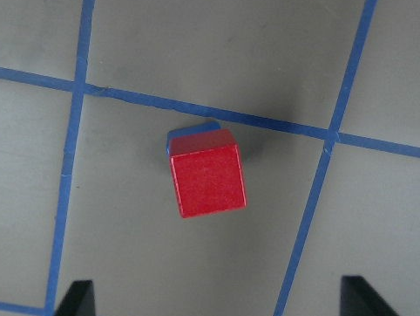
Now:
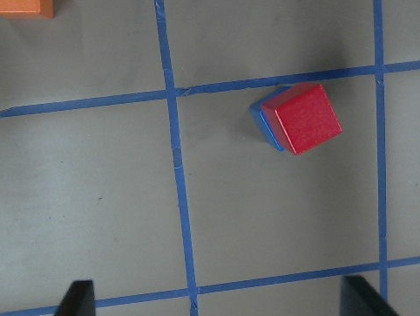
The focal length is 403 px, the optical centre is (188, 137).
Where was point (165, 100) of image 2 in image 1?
[69, 94]
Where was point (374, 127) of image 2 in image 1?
[304, 198]
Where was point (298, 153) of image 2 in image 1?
[186, 216]
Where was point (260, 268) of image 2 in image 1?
[130, 310]
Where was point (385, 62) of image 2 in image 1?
[341, 130]
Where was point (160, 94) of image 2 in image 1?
[66, 85]
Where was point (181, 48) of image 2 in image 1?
[106, 38]
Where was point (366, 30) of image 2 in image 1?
[331, 87]
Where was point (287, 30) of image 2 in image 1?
[239, 57]
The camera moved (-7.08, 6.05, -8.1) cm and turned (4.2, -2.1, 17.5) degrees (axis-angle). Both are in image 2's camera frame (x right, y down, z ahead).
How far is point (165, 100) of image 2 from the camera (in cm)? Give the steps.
Match in image 1: (69, 94)
Lens distortion: small
Corrected for the turn = (69, 94) rotated by (-4.2, 2.1, -17.5) degrees = (82, 159)
Parallax in x = 82 − 165 = -83 px
Pixels from centre = 82 − 188 = -106 px
Depth = (focal length × move right − pixels from centre × move ahead) ÷ parallax = (403 × (-7.08) − (-106) × (-8.1)) ÷ (-83) = (-2853.24 − 858.6) ÷ (-83) = -3711.84 ÷ (-83) = 44.7 cm
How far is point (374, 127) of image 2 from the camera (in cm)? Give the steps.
Match in image 1: (304, 198)
Lens distortion: small
Corrected for the turn = (304, 198) rotated by (-4.2, 2.1, -17.5) degrees = (339, 188)
Parallax in y = 188 − 127 = 61 px
Pixels from centre = 188 − 137 = 51 px
Depth = (focal length × move down − pixels from centre × move ahead) ÷ parallax = (403 × 6.05 − 51 × (-8.1)) ÷ 61 = (2438.15 − (-413.1)) ÷ 61 = 2851.25 ÷ 61 = 46.7 cm
